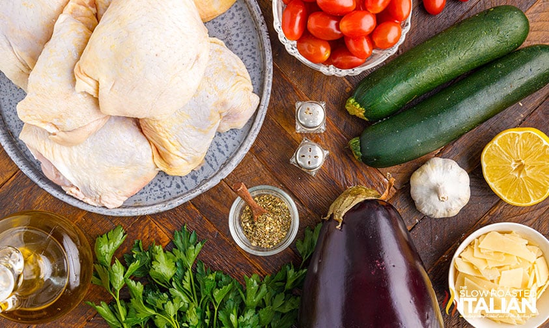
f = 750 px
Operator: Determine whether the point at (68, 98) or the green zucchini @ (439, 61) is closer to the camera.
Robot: That's the point at (68, 98).
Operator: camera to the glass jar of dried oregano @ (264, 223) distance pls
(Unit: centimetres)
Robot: Somewhere near 69.3 centimetres.
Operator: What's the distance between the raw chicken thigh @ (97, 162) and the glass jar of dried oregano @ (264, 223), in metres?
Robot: It comes to 0.167 metres.
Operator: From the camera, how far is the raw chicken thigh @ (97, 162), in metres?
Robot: Roughly 0.616 metres from the viewpoint.
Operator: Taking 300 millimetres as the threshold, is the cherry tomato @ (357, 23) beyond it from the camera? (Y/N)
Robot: Y.
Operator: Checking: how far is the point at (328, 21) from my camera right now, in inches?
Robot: Estimated at 25.6 inches.
